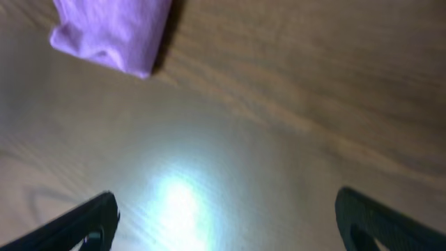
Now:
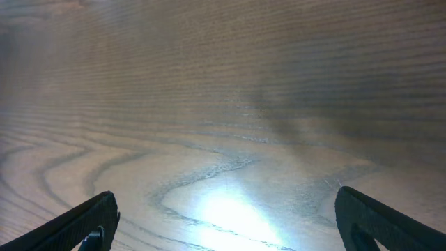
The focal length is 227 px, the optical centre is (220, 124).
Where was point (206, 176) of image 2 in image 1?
out of view
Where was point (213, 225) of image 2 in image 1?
out of view
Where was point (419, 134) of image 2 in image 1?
out of view
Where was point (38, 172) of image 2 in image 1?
[30, 190]
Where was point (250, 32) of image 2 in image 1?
[259, 204]
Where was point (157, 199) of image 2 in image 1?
out of view
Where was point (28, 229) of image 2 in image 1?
[7, 233]
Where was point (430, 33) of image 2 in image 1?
out of view
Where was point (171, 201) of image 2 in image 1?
out of view
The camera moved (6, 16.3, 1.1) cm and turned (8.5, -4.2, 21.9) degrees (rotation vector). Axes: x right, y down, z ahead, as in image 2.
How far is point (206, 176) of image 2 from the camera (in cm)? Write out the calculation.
In image 1: out of view, so can't triangulate
Estimated depth ≈ 19.7 cm
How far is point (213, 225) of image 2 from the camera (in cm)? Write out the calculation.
In image 1: out of view, so can't triangulate
Estimated depth ≈ 19.1 cm
